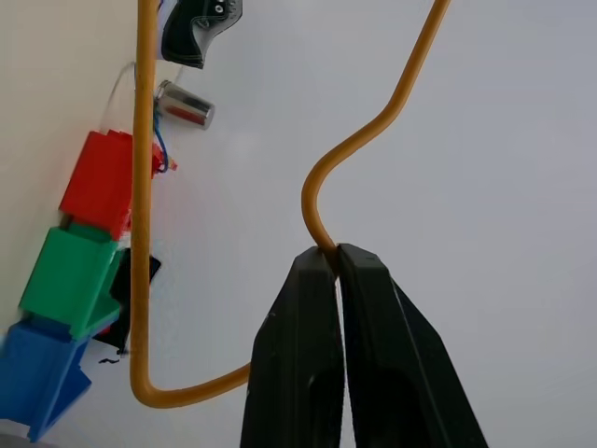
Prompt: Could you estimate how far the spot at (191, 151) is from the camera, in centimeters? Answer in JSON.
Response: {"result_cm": 63.8}

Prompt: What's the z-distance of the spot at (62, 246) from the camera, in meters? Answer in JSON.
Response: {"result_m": 0.426}

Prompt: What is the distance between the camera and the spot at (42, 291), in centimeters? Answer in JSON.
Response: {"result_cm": 42.3}

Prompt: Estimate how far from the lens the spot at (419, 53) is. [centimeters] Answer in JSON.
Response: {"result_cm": 10.4}

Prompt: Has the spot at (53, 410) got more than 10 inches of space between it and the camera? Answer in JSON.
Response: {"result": true}

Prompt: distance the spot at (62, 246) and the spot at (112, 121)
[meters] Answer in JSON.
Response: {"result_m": 0.170}

